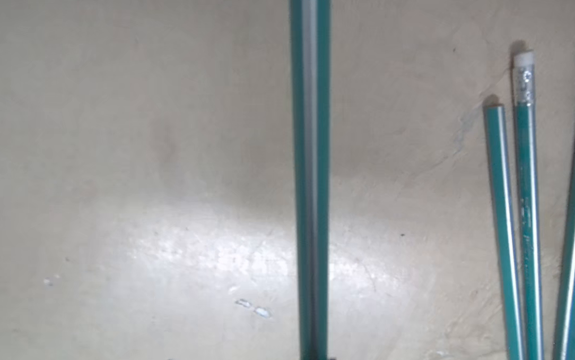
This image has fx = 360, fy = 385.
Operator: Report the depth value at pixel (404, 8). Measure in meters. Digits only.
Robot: 0.130
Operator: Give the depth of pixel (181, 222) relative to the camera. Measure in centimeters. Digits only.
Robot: 15.1
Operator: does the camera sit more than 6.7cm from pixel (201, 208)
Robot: yes
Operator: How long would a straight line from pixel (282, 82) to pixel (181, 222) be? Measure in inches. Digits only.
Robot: 2.6
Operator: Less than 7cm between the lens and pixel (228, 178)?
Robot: no
